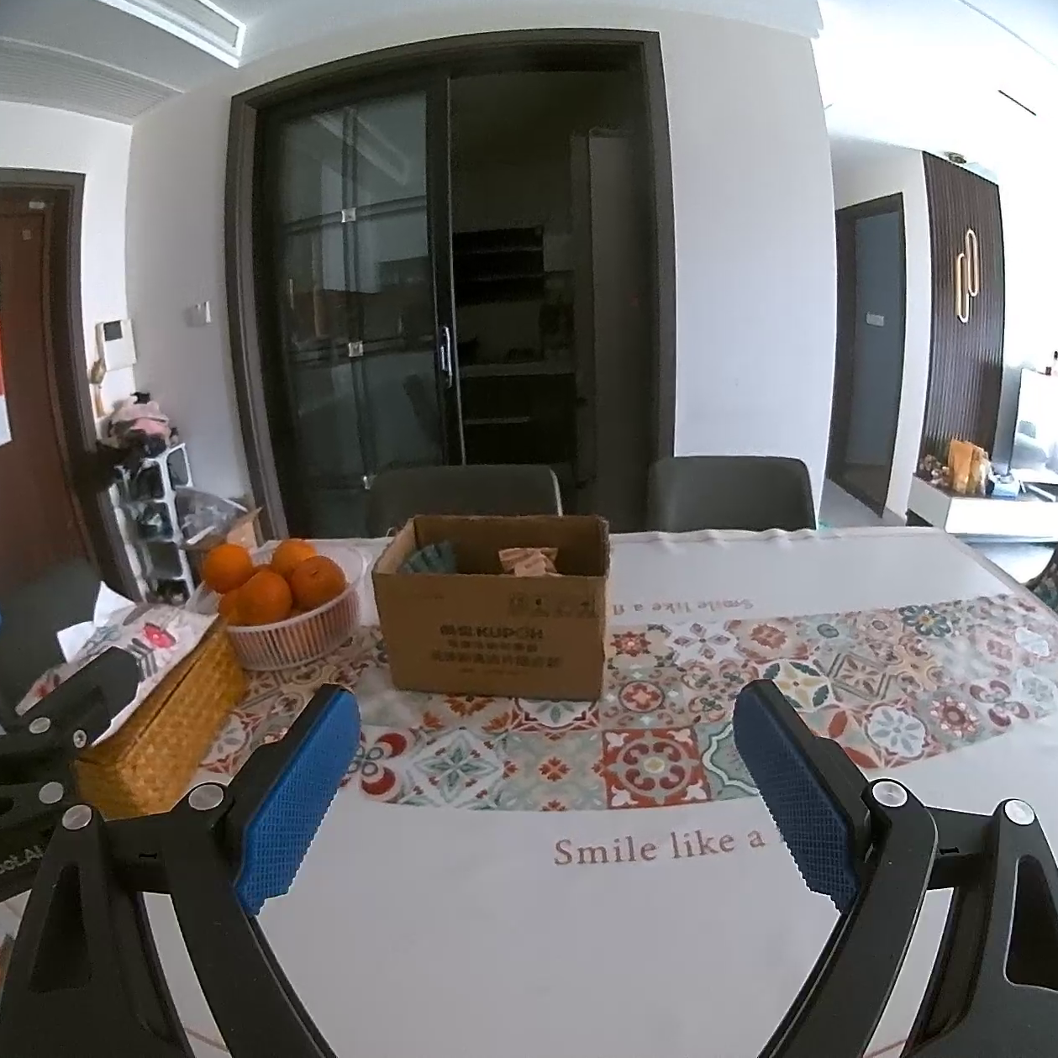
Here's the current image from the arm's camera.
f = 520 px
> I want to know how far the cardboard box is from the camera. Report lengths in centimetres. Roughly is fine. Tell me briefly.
Maybe 50 centimeters.
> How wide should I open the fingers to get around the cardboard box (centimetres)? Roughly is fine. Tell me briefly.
Somewhere near 23 centimeters.
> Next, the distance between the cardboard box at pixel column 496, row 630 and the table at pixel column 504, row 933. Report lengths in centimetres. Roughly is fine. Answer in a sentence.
The distance is about 28 centimeters.
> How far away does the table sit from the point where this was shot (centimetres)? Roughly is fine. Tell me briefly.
Somewhere near 29 centimeters.
